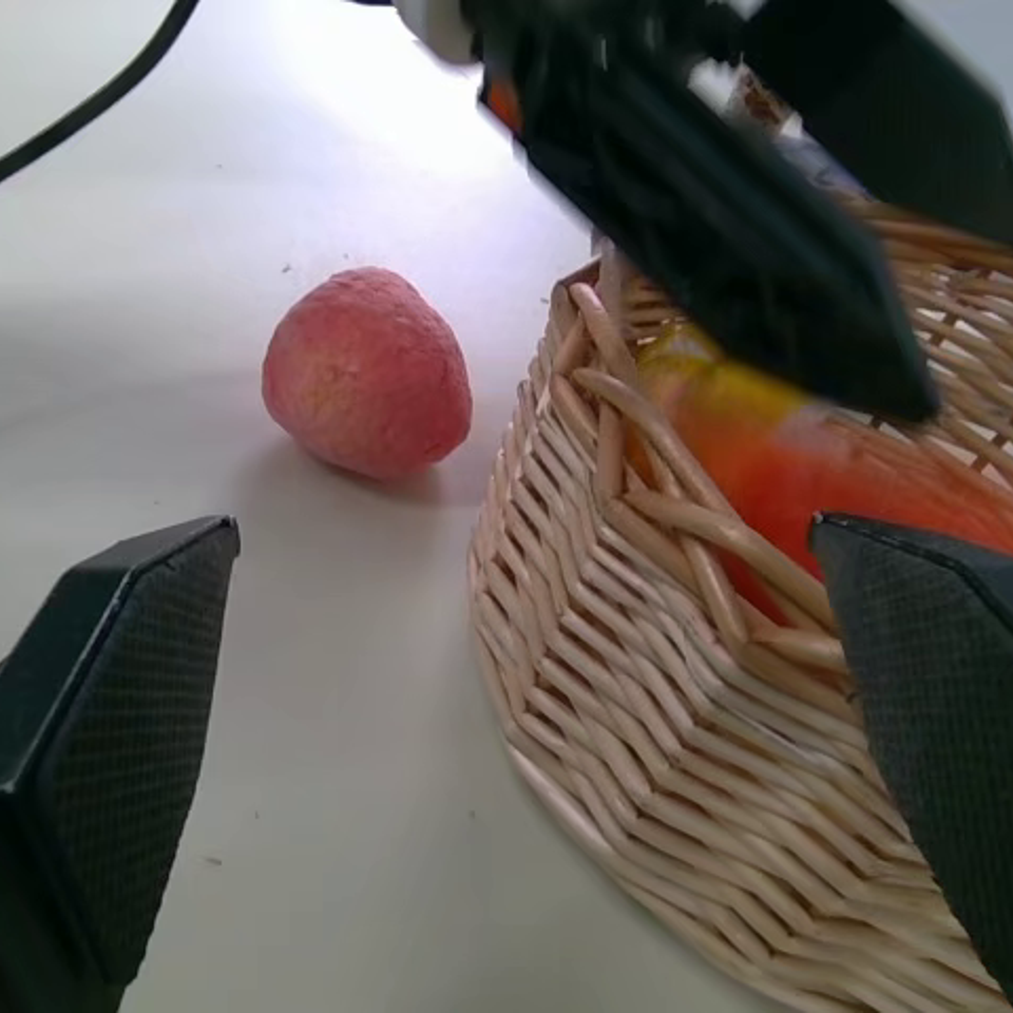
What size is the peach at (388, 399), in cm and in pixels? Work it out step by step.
True size ~ 6.1 cm
Edge pixels: (295, 306), (444, 455)
Apparent size = sqrt((444 - 295)**2 + (455 - 306)**2) = 211 px
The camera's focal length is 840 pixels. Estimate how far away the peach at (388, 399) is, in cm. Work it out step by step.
Depth = focal length * true size / apparent size = 840 * 6.1 / 211 = 24.3 cm
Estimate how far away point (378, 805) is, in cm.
18.8
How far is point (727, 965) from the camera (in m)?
0.17
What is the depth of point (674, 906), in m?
0.18
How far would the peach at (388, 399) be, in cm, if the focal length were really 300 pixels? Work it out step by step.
Depth = focal length * true size / apparent size = 300 * 6.1 / 211 = 8.7 cm
